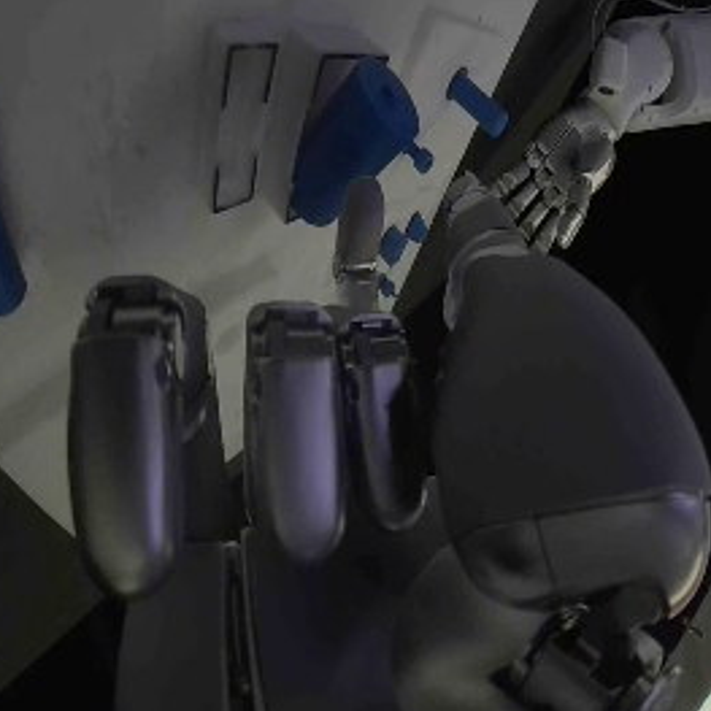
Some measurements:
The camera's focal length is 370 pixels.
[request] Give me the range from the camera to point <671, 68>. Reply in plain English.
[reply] Looks like 25.1 cm.
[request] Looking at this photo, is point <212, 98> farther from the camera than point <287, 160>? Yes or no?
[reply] No
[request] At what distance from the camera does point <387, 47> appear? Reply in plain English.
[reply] 14.7 cm, roughly.
